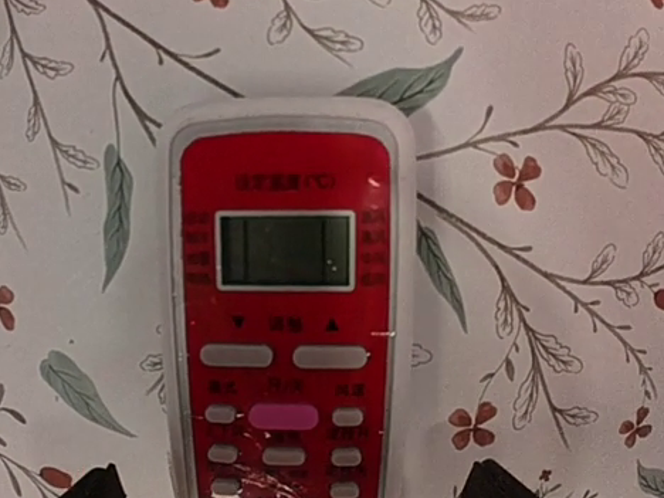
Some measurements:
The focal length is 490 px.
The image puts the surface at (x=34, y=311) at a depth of 4.4 in.
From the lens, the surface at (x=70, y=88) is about 4.1 in away.
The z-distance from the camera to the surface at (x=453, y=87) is 4.3 in.
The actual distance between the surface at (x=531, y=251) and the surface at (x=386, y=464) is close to 2.4 in.
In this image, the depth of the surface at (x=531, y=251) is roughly 4.4 in.
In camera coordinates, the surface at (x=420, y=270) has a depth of 4.4 in.
